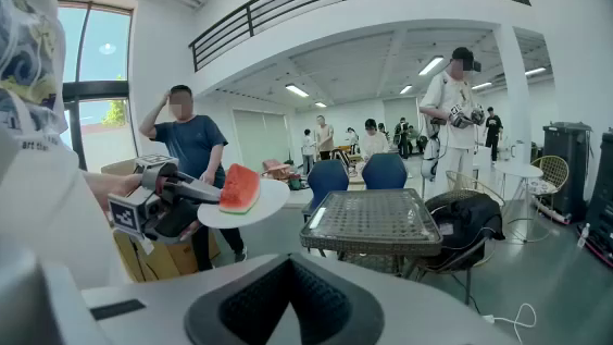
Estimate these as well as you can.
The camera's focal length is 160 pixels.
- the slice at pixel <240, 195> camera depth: 25.4 centimeters
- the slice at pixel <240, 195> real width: 5.8 centimeters
